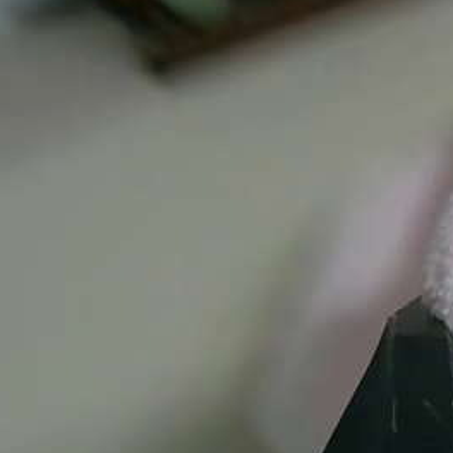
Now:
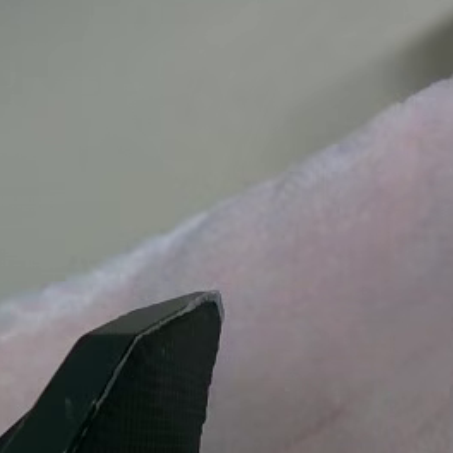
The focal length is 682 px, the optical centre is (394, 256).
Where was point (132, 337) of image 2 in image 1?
on the gripper
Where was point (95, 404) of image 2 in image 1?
on the gripper
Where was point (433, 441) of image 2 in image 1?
out of view
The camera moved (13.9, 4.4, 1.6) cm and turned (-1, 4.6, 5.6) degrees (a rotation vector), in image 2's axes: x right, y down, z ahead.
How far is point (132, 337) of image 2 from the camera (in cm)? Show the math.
Same point in image 1: it moves with the camera, so can't triangulate
Estimated depth ≈ 7.6 cm
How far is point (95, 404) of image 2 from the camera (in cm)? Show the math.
Same point in image 1: it moves with the camera, so can't triangulate
Estimated depth ≈ 6.5 cm
